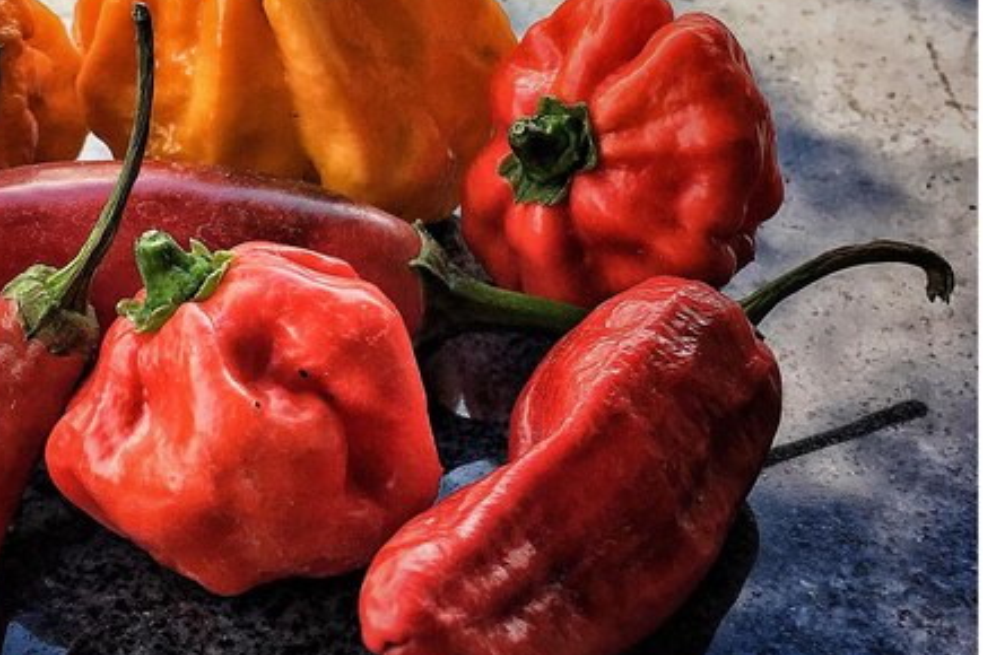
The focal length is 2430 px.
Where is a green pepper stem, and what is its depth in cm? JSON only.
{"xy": [75, 278], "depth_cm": 31.1}
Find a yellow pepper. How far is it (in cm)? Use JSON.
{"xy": [297, 5], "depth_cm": 34.3}
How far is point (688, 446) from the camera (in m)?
0.291
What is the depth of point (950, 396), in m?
0.329
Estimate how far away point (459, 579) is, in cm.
27.5
